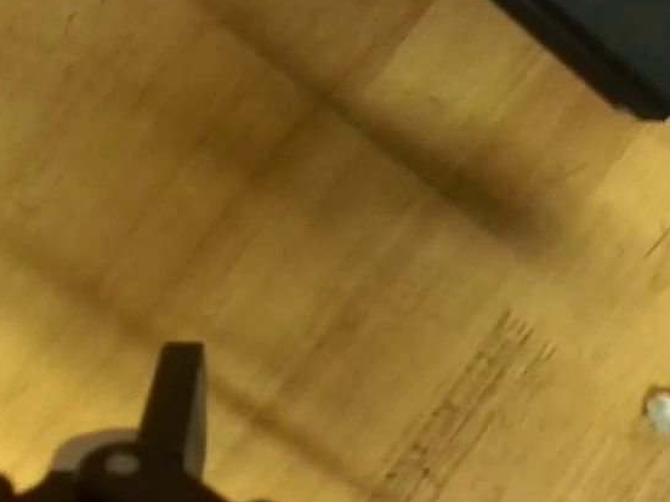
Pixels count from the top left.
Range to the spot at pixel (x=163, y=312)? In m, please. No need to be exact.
Its depth is about 0.28 m.
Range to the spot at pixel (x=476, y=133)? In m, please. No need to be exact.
Its depth is about 0.28 m.
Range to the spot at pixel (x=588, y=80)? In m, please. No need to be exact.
Its depth is about 0.27 m.
